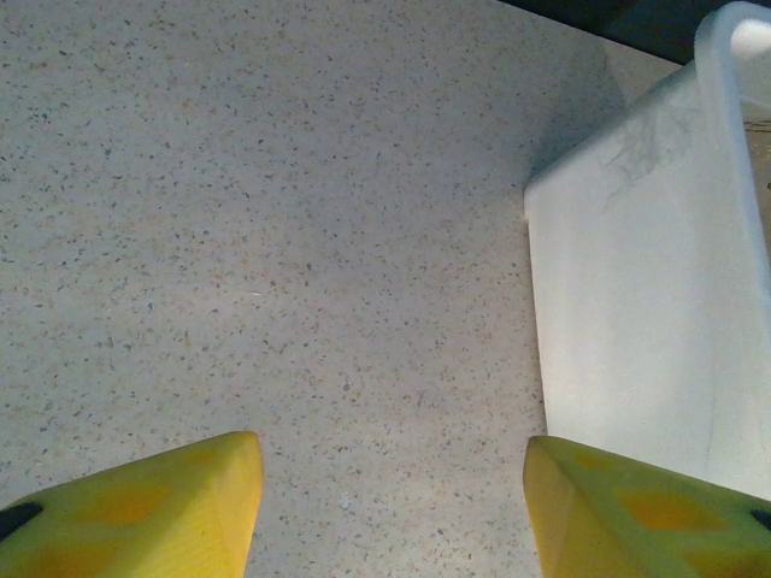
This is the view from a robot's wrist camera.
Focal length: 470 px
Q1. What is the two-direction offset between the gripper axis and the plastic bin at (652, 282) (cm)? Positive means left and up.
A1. (-15.2, -4.8)

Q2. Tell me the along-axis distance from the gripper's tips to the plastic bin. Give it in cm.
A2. 18.0

